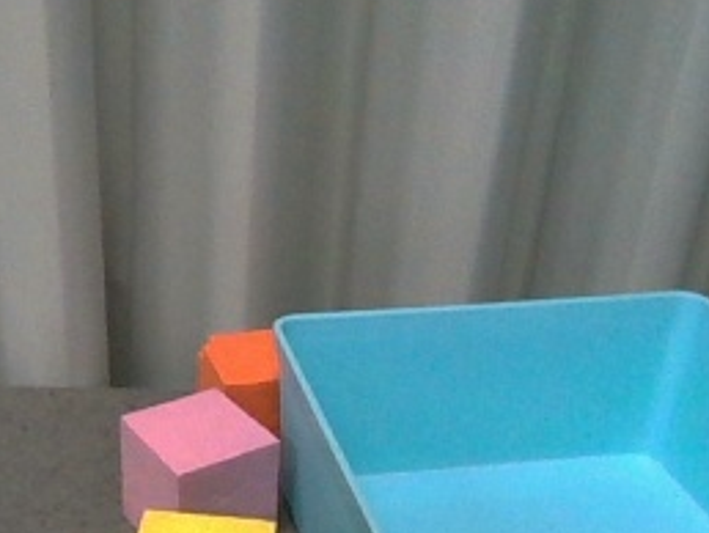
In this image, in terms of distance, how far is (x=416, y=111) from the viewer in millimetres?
695

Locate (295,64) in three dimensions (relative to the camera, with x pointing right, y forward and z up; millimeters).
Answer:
(-37, 674, 119)

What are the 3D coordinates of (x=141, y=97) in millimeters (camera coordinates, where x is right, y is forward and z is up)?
(-132, 684, 105)

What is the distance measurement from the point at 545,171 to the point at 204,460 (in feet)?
1.106

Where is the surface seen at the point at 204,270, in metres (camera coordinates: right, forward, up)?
(-0.098, 0.714, -0.003)

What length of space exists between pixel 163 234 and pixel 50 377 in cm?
12.0

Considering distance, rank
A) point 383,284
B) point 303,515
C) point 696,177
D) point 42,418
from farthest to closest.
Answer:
point 383,284
point 696,177
point 42,418
point 303,515

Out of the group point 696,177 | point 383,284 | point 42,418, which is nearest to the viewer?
point 42,418

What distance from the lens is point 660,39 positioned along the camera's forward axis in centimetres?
69.4

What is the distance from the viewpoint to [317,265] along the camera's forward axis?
75.8cm

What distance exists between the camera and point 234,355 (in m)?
0.619

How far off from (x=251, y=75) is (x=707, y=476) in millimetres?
335

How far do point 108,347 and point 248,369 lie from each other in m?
0.156

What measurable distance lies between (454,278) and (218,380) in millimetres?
187

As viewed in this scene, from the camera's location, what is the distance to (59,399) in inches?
26.58

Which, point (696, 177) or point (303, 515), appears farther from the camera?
point (696, 177)

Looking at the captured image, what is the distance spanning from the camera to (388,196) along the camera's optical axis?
73.4 cm

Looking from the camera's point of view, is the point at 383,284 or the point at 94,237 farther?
the point at 383,284

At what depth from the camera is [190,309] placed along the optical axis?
732 millimetres

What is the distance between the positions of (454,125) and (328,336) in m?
0.169

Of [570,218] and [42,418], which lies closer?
[42,418]

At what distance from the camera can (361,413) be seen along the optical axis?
60.8cm

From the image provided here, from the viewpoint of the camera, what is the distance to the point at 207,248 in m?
0.706
